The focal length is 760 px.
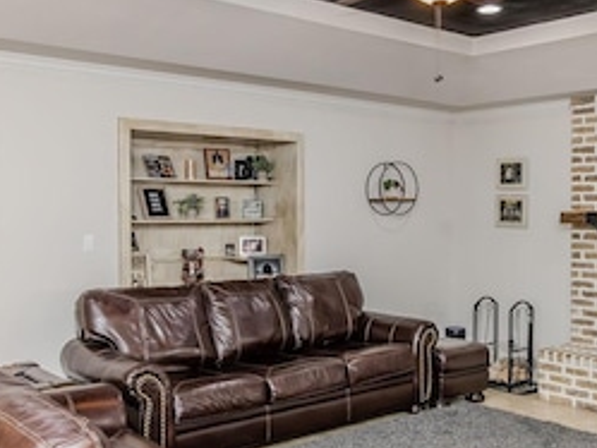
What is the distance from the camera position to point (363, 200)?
267 inches

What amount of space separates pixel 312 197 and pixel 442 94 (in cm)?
141

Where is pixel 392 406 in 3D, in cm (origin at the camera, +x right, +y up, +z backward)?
(66, -127, -530)

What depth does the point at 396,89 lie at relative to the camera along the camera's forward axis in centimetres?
617

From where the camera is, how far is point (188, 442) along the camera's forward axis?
434 centimetres

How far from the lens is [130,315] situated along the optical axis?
4875 mm

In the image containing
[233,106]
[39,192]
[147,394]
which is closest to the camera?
[147,394]

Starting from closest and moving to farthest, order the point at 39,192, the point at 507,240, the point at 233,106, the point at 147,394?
the point at 147,394 → the point at 39,192 → the point at 233,106 → the point at 507,240

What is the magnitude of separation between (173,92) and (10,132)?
3.96ft

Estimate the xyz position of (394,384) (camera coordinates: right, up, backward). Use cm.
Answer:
(68, -112, -530)

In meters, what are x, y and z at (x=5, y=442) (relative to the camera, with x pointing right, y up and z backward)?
(-0.70, -0.52, -1.86)

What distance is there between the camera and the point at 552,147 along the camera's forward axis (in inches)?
258

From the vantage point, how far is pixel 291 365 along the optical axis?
4895 millimetres

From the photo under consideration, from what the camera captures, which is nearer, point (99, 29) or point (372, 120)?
point (99, 29)

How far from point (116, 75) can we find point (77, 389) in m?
2.48

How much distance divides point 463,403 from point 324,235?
1.81 metres

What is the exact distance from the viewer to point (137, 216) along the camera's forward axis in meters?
5.81

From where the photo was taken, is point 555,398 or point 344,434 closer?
point 344,434

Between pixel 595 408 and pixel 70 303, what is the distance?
3.86 m

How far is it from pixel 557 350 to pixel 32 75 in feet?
14.3

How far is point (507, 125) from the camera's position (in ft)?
22.8

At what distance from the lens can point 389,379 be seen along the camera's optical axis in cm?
527
